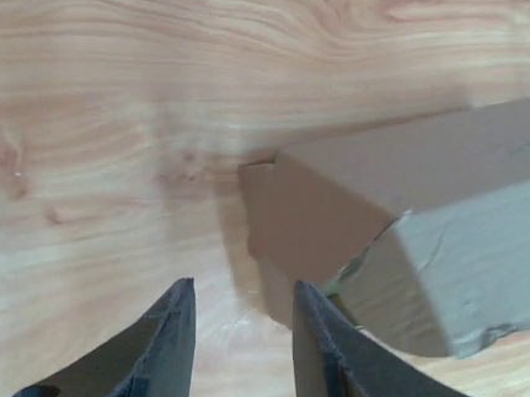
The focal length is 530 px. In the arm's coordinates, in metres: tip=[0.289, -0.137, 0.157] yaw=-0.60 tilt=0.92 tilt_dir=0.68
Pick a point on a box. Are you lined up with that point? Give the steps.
Box: at (504, 216)
Spot straight below the gripper: (145, 252)
Offset right in the picture ≈ 0.102 m
Offset up in the picture ≈ 0.021 m
Picture right, in the arm's axes = (cos(yaw), sin(yaw)) = (cos(-0.60), sin(-0.60)) = (0.825, -0.565)
Picture up, in the arm's axes = (-sin(yaw), cos(yaw)) = (0.565, 0.825)
Move = offset right × picture right + offset up × picture up = 0.102 × (0.825, -0.565) + 0.021 × (0.565, 0.825) = (0.096, -0.040) m
Goal = tip + move = (0.289, -0.137) + (0.096, -0.040) = (0.385, -0.177) m
Distance to move = √(0.096² + (-0.040)²) = 0.104 m
Lined up (within 0.02 m)? 0.104 ≥ 0.02, so no
